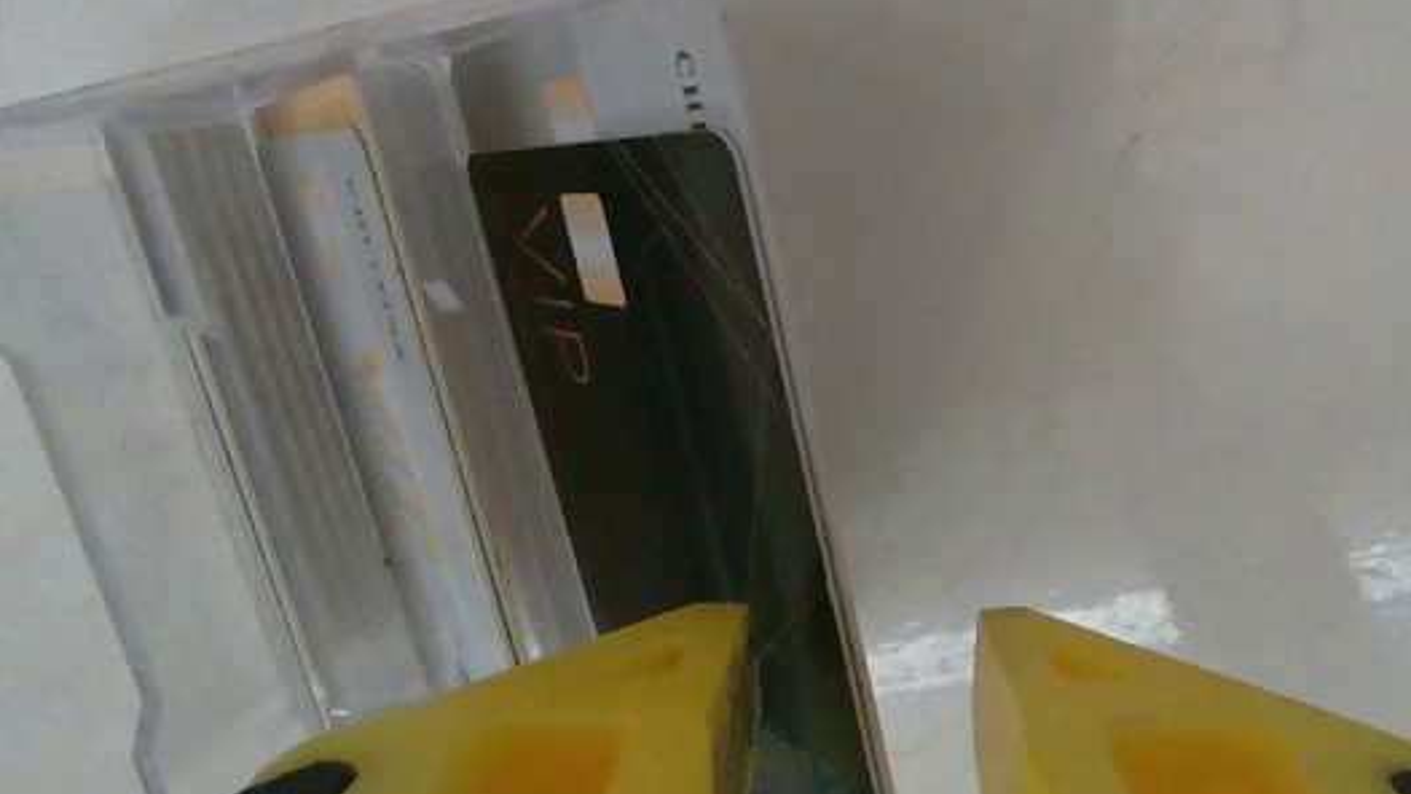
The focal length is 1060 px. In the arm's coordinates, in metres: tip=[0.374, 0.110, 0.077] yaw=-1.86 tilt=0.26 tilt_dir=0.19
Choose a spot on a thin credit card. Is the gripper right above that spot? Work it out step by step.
Thin credit card: pixel (621, 240)
Where the gripper would land: (868, 642)
Gap right in the picture ≈ -0.023 m
Gap up in the picture ≈ 0.036 m
Picture right, in the arm's axes = (cos(yaw), sin(yaw)) = (cos(-1.86), sin(-1.86)) = (-0.285, -0.958)
Picture up, in the arm's axes = (-sin(yaw), cos(yaw)) = (0.958, -0.285)
Move = gap right × picture right + gap up × picture up = -0.023 × (-0.285, -0.958) + 0.036 × (0.958, -0.285) = (0.041, 0.012) m
New position = tip + move = (0.374, 0.110) + (0.041, 0.012) = (0.415, 0.122) m
Length of the move = √(0.041² + 0.012²) = 0.043 m
Lined up (within 0.02 m)? 0.043 ≥ 0.02, so no
